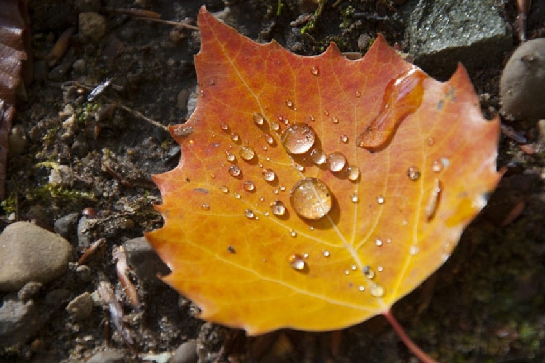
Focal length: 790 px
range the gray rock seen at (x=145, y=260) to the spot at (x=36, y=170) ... 0.039 meters
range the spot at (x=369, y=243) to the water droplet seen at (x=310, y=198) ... 0.013 meters
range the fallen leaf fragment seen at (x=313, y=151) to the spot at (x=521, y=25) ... 0.051 meters
